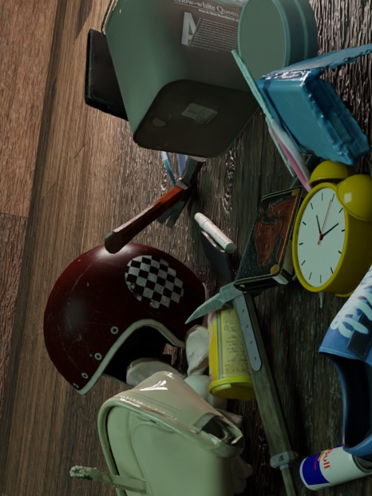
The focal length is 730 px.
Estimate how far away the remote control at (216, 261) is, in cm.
102.6
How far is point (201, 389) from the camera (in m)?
0.864
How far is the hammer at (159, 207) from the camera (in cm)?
105.9
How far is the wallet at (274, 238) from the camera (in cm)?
82.4
